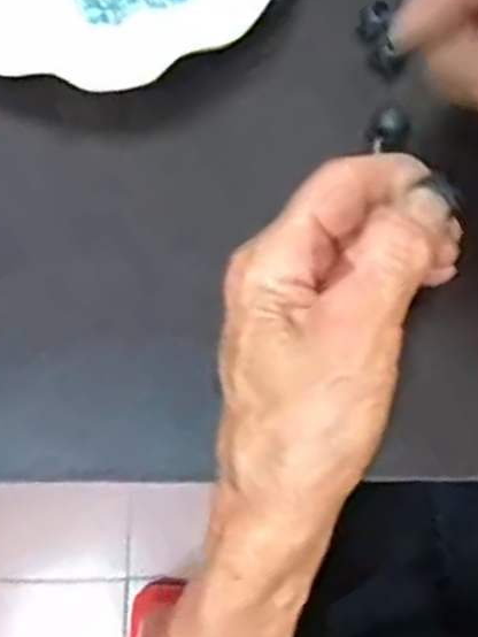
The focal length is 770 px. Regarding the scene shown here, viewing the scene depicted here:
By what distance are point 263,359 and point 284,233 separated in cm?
4.1

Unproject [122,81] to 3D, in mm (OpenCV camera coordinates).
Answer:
(-45, -92, 296)

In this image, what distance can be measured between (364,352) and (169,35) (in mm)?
162

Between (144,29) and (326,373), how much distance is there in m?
0.168

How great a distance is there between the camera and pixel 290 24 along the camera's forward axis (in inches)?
14.96

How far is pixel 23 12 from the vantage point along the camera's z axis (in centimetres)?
31.1

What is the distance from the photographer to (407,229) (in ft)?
0.761

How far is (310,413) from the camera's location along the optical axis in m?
0.225

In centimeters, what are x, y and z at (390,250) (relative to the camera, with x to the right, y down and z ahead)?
(4.5, -2.1, 22.8)

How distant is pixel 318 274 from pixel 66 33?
0.495ft

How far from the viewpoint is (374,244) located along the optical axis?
0.756 feet

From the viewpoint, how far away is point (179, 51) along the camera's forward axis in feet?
0.998

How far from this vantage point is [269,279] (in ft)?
0.779

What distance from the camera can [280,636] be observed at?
0.259 m

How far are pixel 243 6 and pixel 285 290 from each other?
139 millimetres

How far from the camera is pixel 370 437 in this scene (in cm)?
23.1

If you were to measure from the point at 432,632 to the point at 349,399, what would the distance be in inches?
11.79

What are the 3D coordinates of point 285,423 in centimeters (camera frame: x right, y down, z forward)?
(1.4, 3.1, 22.6)
